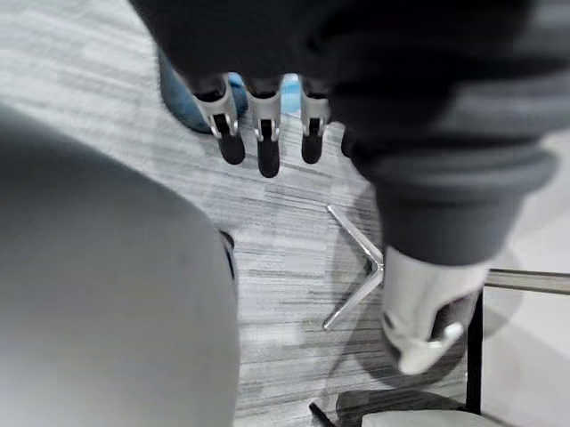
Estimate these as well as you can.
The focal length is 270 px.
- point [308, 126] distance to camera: 151 mm
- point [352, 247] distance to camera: 751 mm
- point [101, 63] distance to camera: 499 mm
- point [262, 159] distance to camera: 164 mm
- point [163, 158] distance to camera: 537 mm
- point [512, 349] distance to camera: 805 mm
